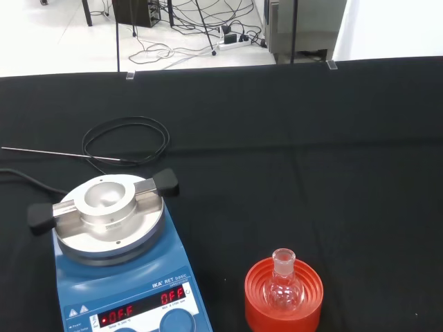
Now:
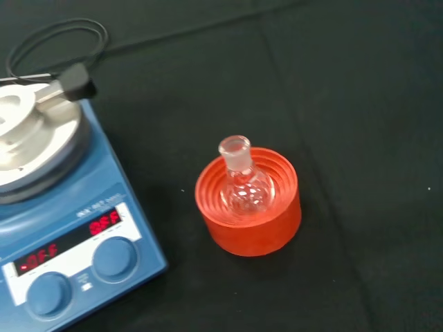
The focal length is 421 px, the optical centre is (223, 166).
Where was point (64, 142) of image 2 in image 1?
[151, 227]
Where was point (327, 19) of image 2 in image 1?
[345, 162]
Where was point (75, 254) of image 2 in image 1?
[147, 317]
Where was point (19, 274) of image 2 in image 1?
[100, 326]
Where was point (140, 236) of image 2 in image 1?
[198, 312]
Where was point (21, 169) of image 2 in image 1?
[118, 242]
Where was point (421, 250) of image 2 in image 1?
out of view
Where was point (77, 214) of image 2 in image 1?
[153, 285]
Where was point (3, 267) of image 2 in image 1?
[89, 317]
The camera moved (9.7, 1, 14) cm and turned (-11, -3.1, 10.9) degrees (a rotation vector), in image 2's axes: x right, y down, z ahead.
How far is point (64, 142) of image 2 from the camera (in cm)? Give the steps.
In image 1: (151, 227)
Lens distortion: small
With the camera's turn undone = (151, 227) rotated by (11, 3.1, -10.9) degrees = (180, 156)
Parallax in x = 180 - 64 = 116 px
Pixels from centre = 180 - 223 = -43 px
Depth = (focal length · move right - pixels from centre · move ahead) / parallax = (421 · 9.7 - (-43) · 14) / 116 = (4083.7 - (-602)) / 116 = 4685.7 / 116 = 40.4 cm
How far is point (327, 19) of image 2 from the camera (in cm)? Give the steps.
In image 1: (345, 162)
Lens distortion: small
With the camera's turn undone = (345, 162) rotated by (11, 3.1, -10.9) degrees = (363, 53)
Parallax in x = 363 - 327 = 36 px
Pixels from centre = 363 - 223 = 140 px
Depth = (focal length · move right - pixels from centre · move ahead) / parallax = (421 · 9.7 - 140 · 14) / 36 = (4083.7 - 1960) / 36 = 2123.7 / 36 = 59.0 cm
